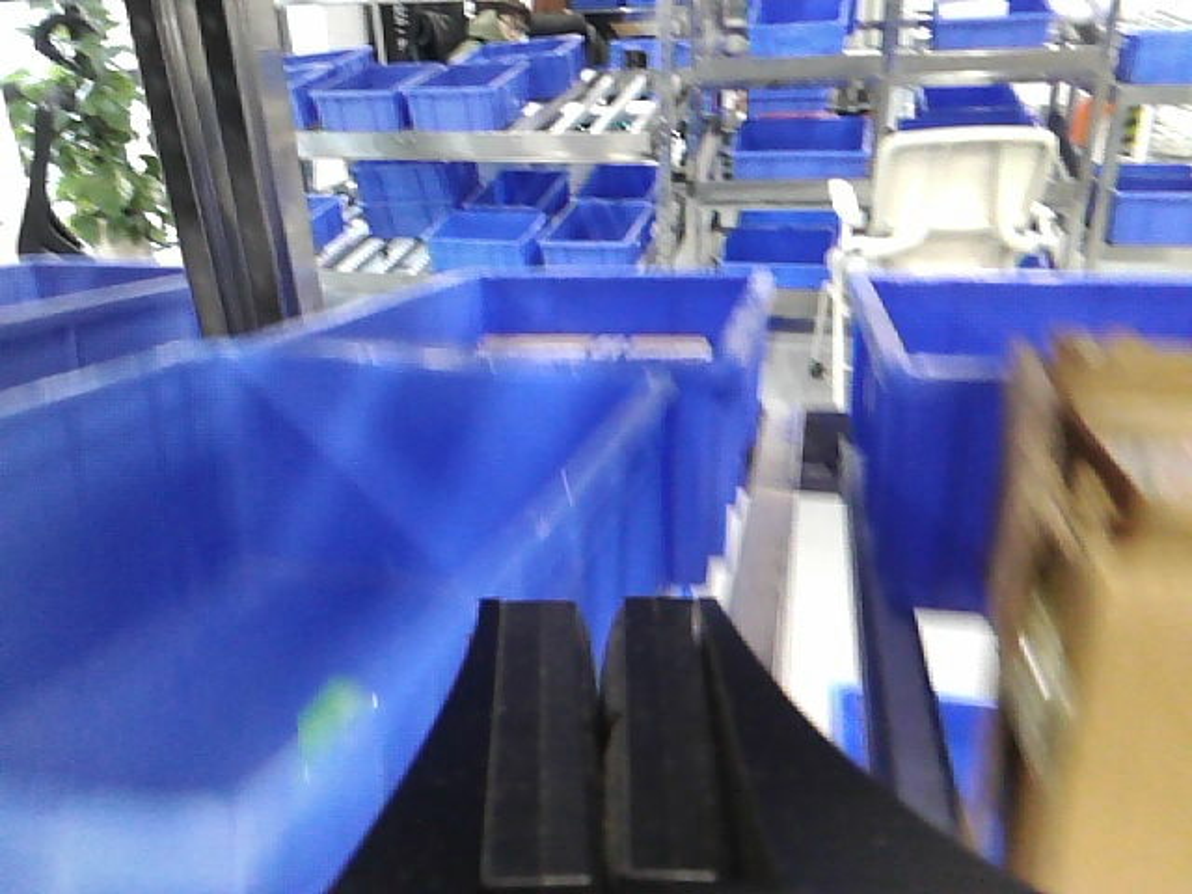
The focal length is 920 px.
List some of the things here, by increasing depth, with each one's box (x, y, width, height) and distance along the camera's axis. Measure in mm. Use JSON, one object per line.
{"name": "large blue plastic bin", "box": [268, 268, 505, 315], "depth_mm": 558}
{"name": "large blue plastic bin", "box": [0, 352, 674, 542], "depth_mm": 590}
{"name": "blue plastic crate", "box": [0, 259, 199, 128], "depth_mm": 730}
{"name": "large blue plastic bin", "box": [849, 270, 343, 341], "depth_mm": 879}
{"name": "white chair", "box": [812, 127, 248, 279], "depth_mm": 1990}

